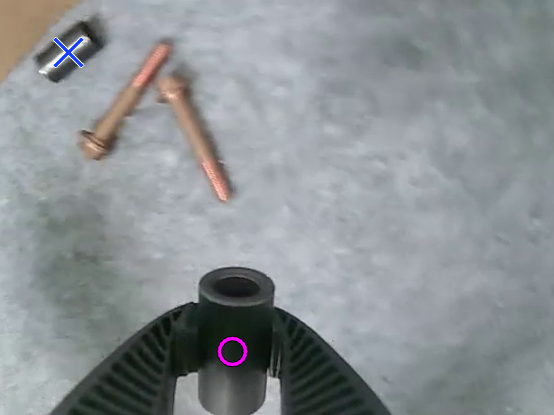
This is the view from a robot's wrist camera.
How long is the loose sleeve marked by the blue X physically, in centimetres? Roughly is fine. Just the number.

4

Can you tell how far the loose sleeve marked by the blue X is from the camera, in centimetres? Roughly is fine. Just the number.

25

